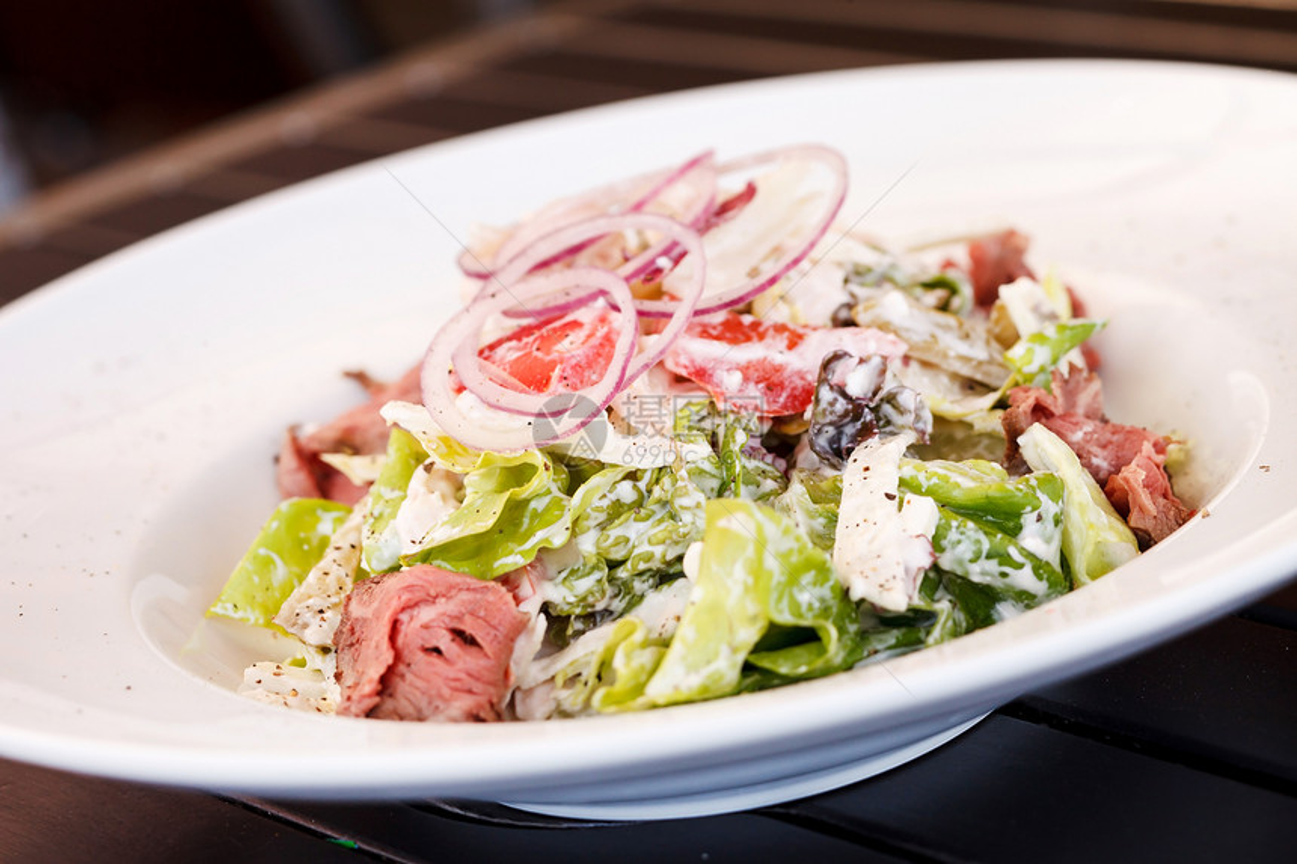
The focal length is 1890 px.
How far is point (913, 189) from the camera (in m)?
0.497
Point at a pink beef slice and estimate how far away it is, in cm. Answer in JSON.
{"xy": [426, 647], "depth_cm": 33.5}
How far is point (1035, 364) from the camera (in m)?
0.399
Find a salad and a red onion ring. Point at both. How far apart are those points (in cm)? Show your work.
Salad: pixel (692, 462), depth ≈ 36.3 cm
Red onion ring: pixel (569, 297), depth ≈ 38.4 cm
Difference across the image ≈ 4.1 cm
Depth difference = 38.4 - 36.3 = 2.1 cm
Straight-line distance = √(difference across the image² + depth difference²) = √(4.1² + 2.1²) = 4.6 cm
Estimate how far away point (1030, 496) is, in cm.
34.7
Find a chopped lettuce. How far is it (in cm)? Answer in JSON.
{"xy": [742, 614], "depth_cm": 31.8}
